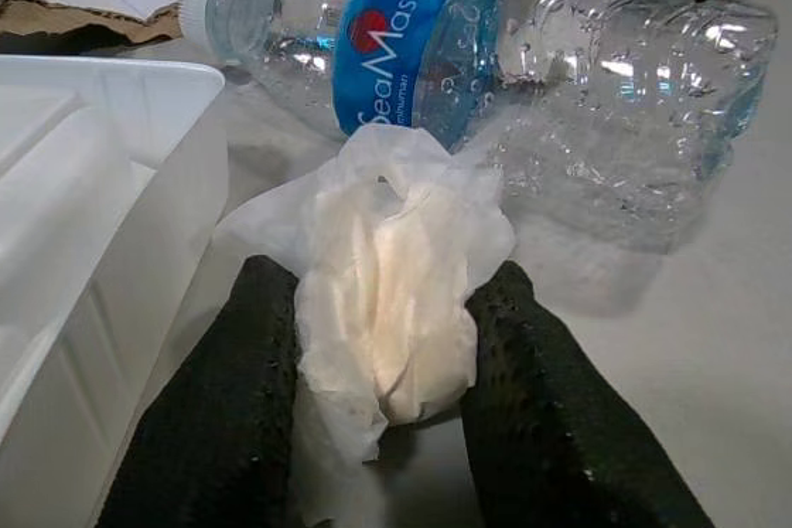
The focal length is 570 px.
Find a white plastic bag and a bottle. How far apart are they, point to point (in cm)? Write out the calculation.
White plastic bag: at (393, 230), depth ≈ 9.0 cm
Bottle: at (608, 95), depth ≈ 11.8 cm
Offset across the image ≈ 5.6 cm
Depth offset = 11.8 - 9.0 = 2.8 cm
Total distance = sqrt(offset across the image^2 + depth offset^2) = sqrt(5.6^2 + 2.8^2) = 6.3 cm
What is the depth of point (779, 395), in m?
0.101
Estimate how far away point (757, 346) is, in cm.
11.0
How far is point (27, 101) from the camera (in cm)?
11.5
